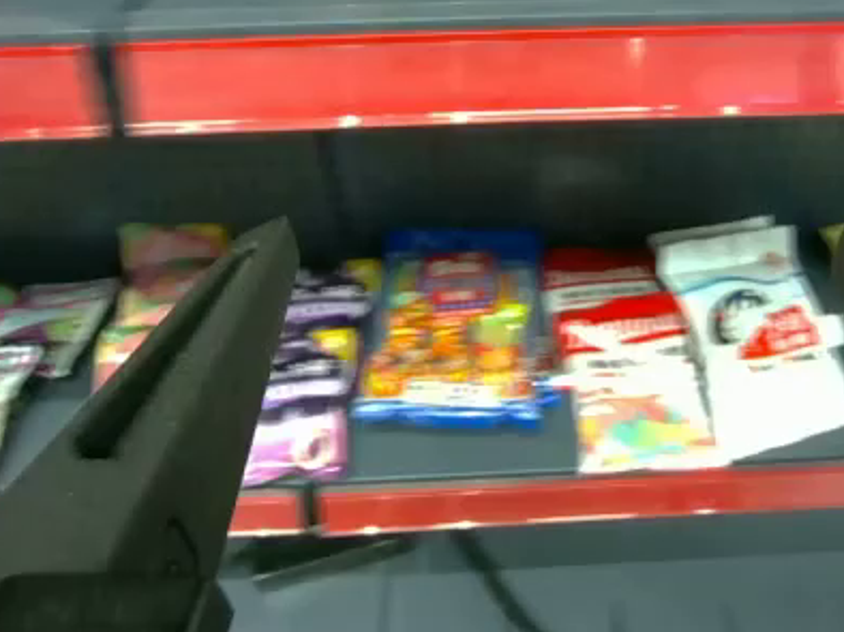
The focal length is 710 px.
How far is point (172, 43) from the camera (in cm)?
30.7
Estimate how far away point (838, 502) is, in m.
0.643
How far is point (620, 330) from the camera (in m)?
0.665
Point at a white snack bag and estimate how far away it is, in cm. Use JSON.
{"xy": [782, 401], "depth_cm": 63.8}
